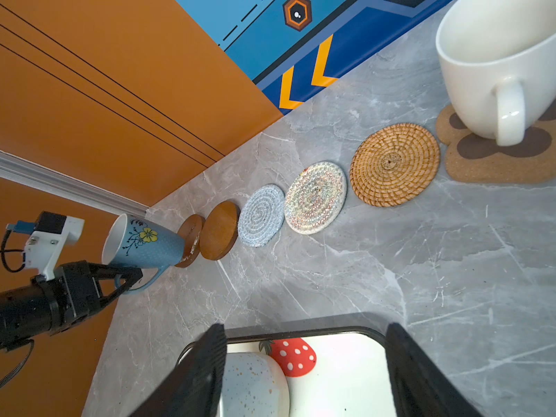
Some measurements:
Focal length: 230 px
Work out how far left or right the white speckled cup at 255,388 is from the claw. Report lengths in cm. 4.6 to the left
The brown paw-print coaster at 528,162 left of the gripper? No.
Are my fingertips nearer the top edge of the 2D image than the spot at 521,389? Yes.
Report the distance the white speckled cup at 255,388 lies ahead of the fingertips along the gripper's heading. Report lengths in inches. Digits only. 2.2
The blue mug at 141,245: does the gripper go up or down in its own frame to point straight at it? down
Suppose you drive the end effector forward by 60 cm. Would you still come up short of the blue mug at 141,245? No.
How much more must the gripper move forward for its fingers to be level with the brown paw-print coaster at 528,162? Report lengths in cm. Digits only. 13.3
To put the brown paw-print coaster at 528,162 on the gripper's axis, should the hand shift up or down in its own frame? up
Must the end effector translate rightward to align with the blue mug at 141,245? No.
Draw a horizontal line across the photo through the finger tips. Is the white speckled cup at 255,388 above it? No.
